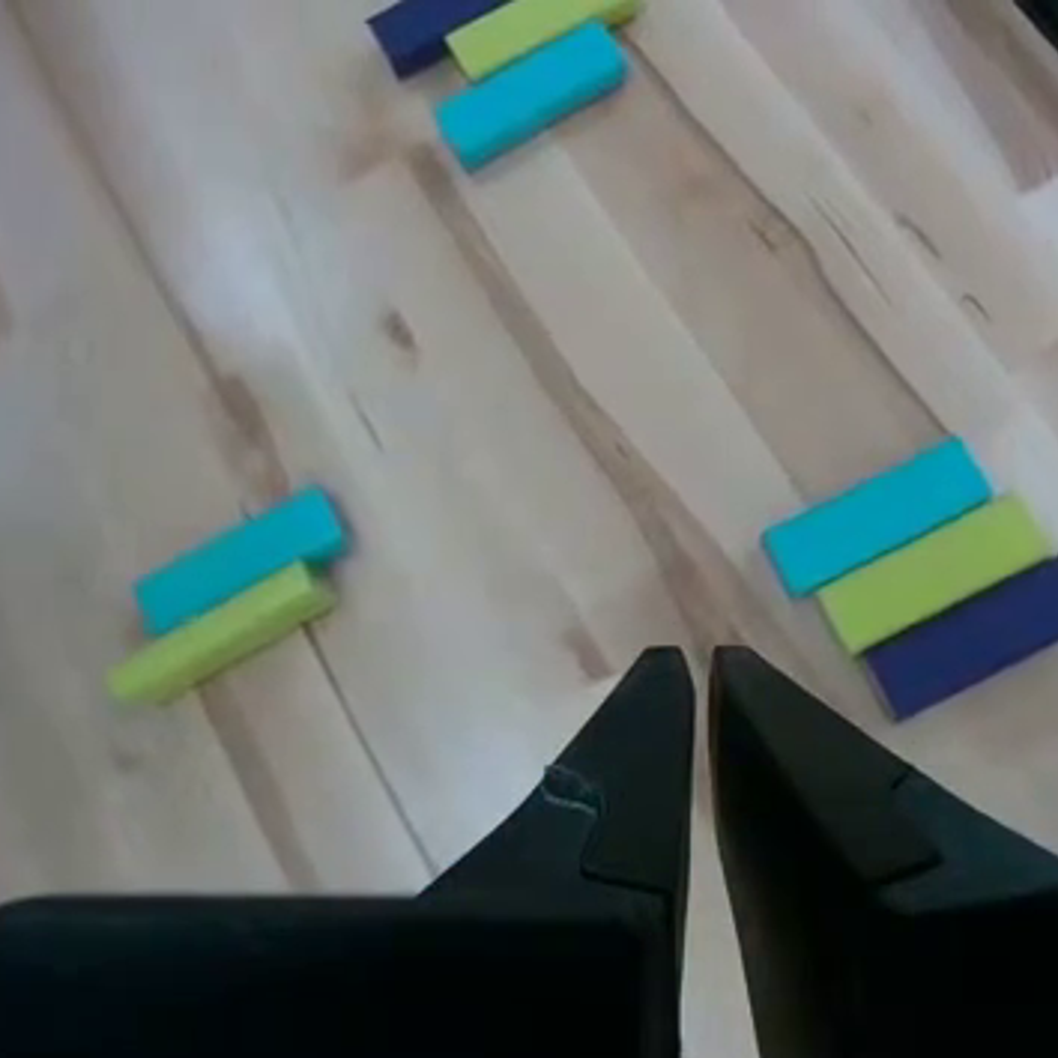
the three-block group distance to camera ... 32 centimetres
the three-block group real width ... 8 centimetres
